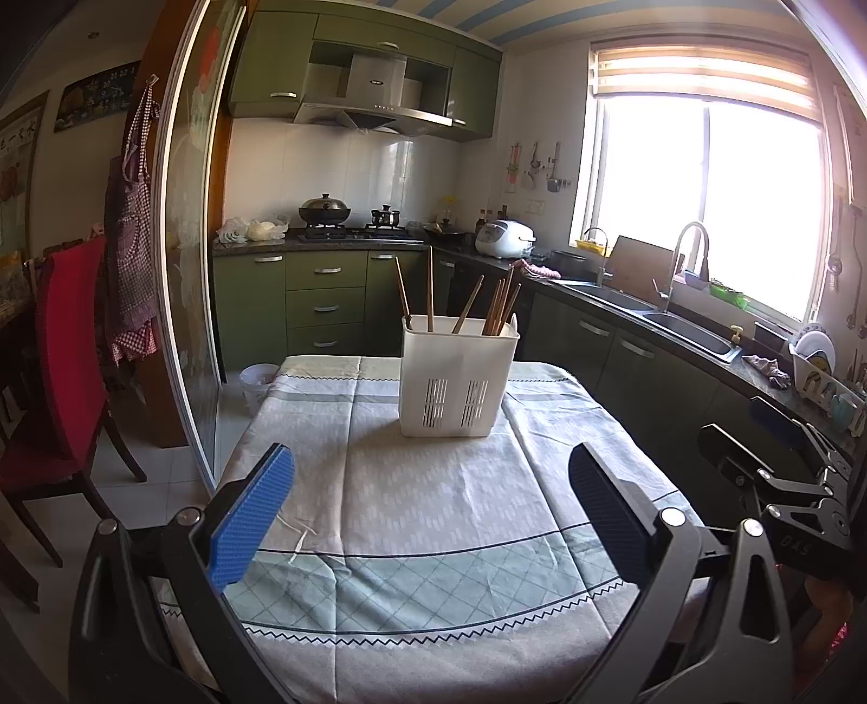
> In this photo, which way must the small bin at (453, 377) travel vertically to reach the white patterned cloth at (453, 573): up or down?
down
> Is the width of the small bin at (453, 377) shorter than 4 in? (yes/no)
no
> Would getting the white patterned cloth at (453, 573) to the small bin at (453, 377) involve moving it closer to the camera or farther from the camera?
farther
